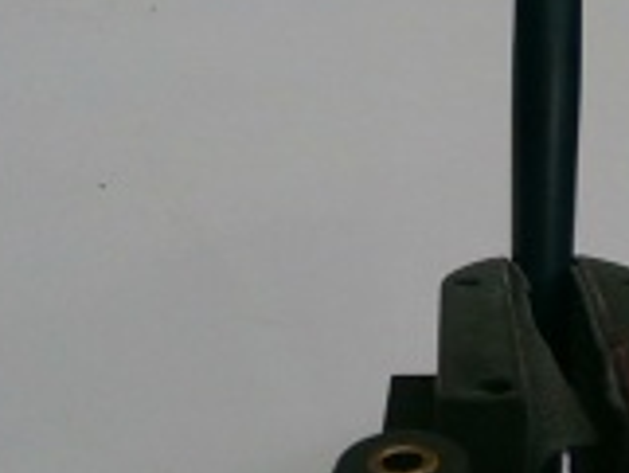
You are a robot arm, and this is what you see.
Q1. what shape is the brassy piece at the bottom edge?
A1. round, like a ring

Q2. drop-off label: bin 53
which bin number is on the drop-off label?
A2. bin 53

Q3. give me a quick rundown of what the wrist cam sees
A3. Mostly a plain light grey surface with a couple of tiny dark specks. On the right, a dark rod-like object runs down from the top edge to between two dark gripper jaws. A round dark part with a brass-coloured ring shows at the bottom.

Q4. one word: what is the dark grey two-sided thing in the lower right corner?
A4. Gripper

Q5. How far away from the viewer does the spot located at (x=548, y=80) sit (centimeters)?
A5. Approximately 8.5 cm.

